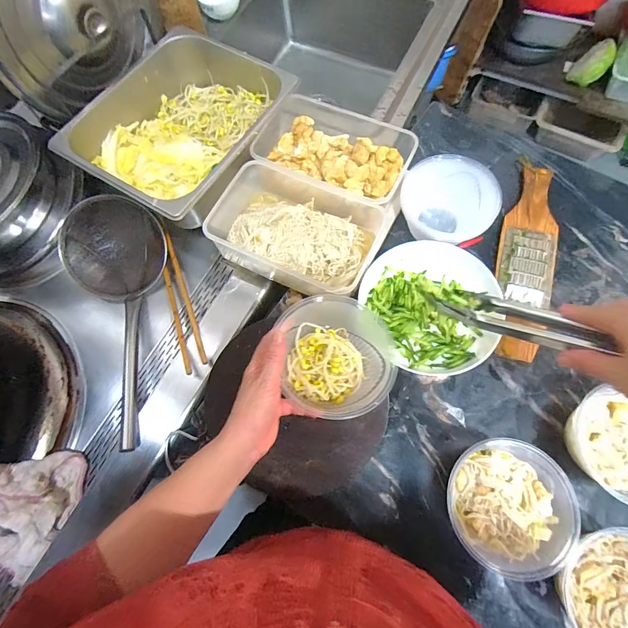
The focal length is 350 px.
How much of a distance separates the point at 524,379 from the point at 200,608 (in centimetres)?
50.3

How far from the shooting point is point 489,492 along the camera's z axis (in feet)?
1.411

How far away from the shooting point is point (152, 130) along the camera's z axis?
2.080 feet

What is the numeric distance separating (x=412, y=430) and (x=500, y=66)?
1578 millimetres

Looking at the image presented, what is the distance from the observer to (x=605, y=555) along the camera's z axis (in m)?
0.407

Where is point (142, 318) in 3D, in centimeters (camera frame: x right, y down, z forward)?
(-30.2, 0.8, 61.5)

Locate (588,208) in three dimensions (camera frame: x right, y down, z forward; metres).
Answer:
(0.465, -0.178, 0.593)

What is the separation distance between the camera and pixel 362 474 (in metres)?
0.481

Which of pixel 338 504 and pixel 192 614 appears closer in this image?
pixel 192 614

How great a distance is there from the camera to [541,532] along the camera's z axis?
419 mm

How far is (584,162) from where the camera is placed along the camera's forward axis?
144.3 cm

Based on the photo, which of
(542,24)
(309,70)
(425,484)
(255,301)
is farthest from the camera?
(542,24)

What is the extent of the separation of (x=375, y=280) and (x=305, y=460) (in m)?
0.284

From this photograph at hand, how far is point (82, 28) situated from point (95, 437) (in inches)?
24.86

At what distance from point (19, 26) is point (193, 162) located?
26.2 cm

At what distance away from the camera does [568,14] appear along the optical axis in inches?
49.29

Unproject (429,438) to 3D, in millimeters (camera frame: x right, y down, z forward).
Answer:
(165, 178, 500)

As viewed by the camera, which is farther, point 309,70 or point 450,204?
point 309,70

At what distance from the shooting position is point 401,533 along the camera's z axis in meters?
0.465

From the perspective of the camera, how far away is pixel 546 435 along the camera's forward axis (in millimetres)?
503

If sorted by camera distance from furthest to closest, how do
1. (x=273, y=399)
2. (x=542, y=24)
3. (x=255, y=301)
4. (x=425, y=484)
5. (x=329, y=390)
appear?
(x=542, y=24)
(x=255, y=301)
(x=425, y=484)
(x=329, y=390)
(x=273, y=399)

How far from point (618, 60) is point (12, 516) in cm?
199.2

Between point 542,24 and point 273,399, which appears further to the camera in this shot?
point 542,24
